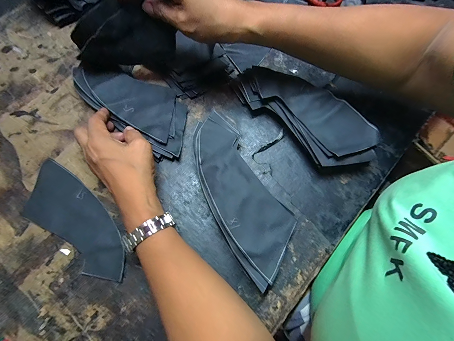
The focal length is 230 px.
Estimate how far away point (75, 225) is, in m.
0.282
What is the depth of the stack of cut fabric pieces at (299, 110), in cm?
32.1
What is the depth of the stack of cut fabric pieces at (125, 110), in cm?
32.3
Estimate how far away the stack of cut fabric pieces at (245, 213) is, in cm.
28.5
